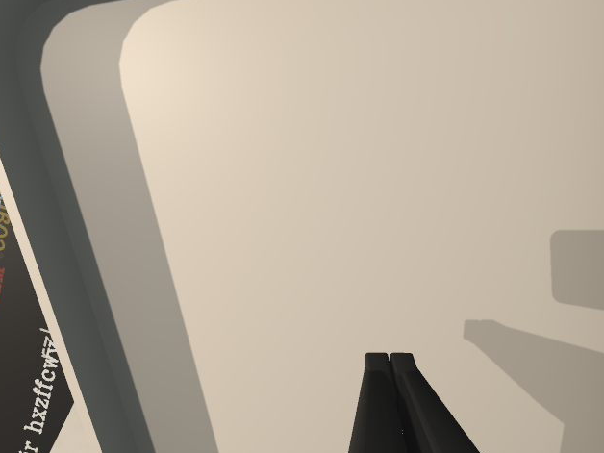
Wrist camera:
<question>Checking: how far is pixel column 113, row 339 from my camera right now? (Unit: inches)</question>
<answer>In camera coordinates, pixel column 113, row 339 has a depth of 8.1in.</answer>
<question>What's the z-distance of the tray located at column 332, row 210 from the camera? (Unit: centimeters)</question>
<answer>Along the camera's viewing axis, the tray located at column 332, row 210 is 18.2cm out.</answer>
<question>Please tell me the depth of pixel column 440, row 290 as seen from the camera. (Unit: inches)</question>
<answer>Pixel column 440, row 290 is at a depth of 7.3in.</answer>
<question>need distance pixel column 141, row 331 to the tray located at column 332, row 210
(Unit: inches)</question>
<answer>In the real scene, pixel column 141, row 331 and the tray located at column 332, row 210 are separated by 4.7in, point to point.</answer>
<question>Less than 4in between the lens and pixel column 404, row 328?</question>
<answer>No</answer>
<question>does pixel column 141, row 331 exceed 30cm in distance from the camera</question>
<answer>No</answer>
